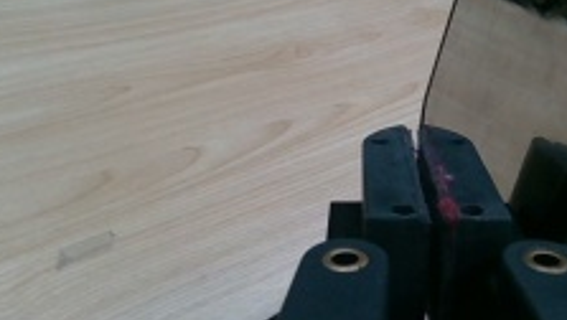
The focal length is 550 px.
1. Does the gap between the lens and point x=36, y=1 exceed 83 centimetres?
No.
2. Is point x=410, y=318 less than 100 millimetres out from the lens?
Yes.
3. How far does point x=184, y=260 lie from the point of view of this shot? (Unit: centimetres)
23.5 centimetres.
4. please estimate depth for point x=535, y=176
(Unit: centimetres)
8.2 centimetres.
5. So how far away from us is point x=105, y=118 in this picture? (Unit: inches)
11.6 inches.
